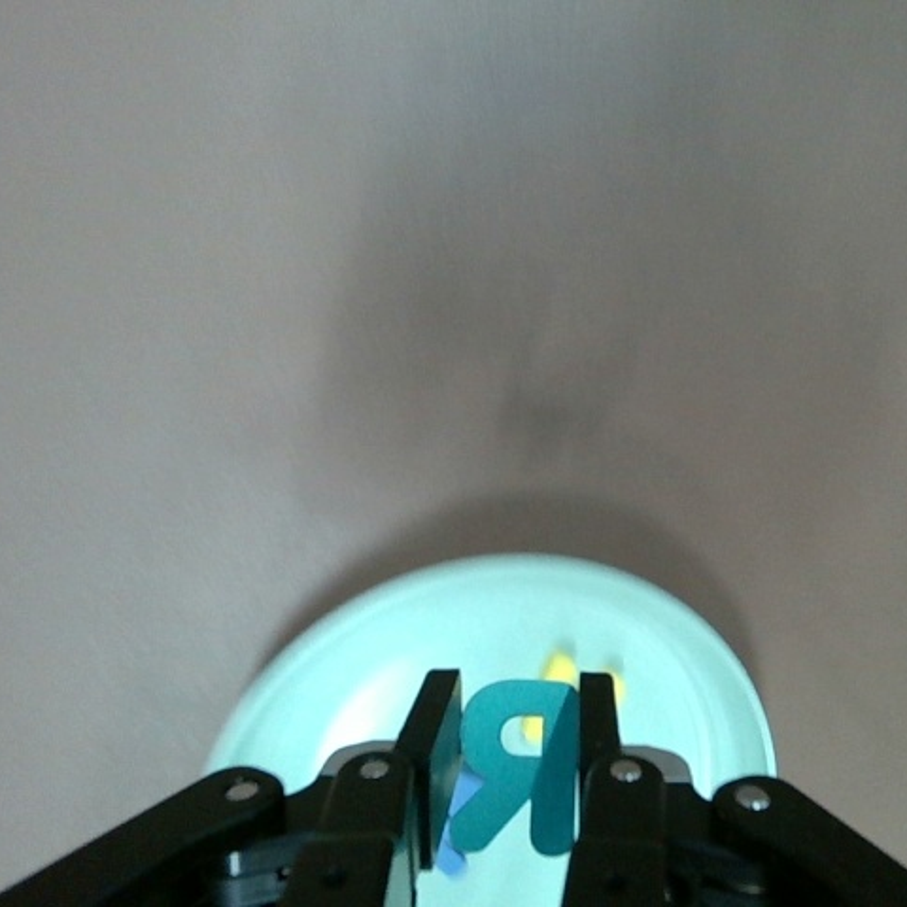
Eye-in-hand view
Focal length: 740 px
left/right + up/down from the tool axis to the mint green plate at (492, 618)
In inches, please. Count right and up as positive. (-0.6, +0.0)
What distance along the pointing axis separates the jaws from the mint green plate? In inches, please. 3.5
